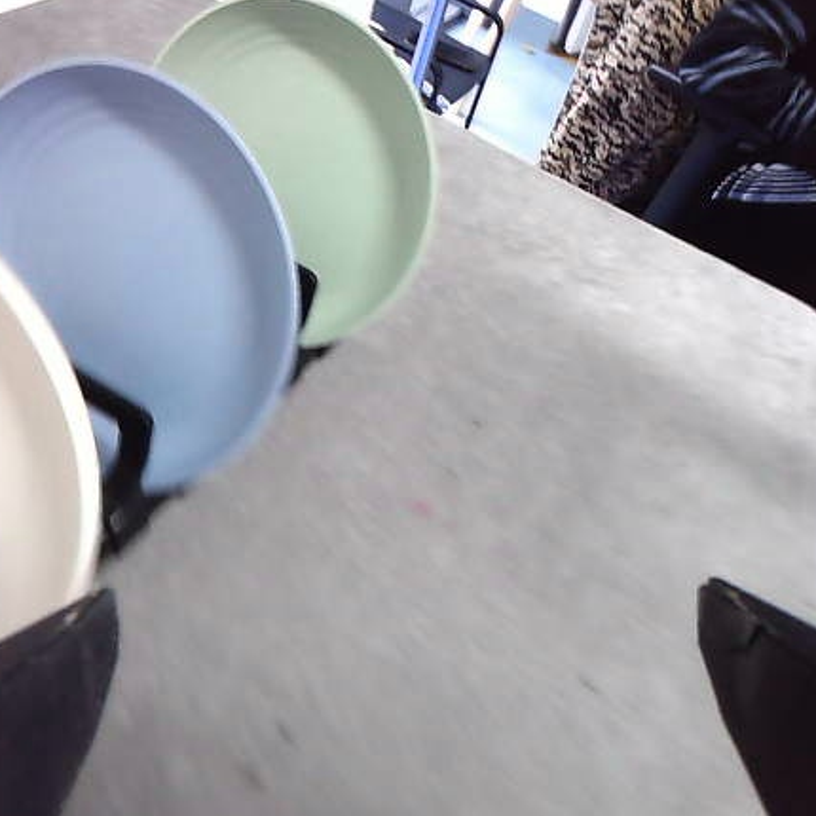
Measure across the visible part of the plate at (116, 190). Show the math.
True size ≈ 19.5 cm
Edges: (26, 79), (266, 418)
Size in pixels = √((266 − 26)² + (418 − 79)²) = 415 px
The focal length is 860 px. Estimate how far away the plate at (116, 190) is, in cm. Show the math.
Depth = focal length × true size / size in pixels = 860 × 19.5 / 415 = 40.4 cm
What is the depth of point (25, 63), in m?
0.72
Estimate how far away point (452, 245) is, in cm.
71.5
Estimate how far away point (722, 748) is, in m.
0.46
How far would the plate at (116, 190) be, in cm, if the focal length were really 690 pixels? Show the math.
Depth = focal length × true size / size in pixels = 690 × 19.5 / 415 = 32.4 cm
